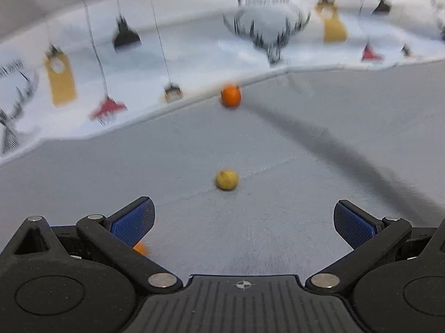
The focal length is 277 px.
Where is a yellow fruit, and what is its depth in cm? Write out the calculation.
Location: (227, 179)
Edges: (214, 180), (239, 180)
Apparent size = 239 − 214 = 25 px
Real size ≈ 2.9 cm
Distance from the camera = focal length × real size ÷ apparent size = 277 × 2.9 ÷ 25 = 32.1 cm
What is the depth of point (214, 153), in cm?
37.1
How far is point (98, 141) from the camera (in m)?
0.42
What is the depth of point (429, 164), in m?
0.30
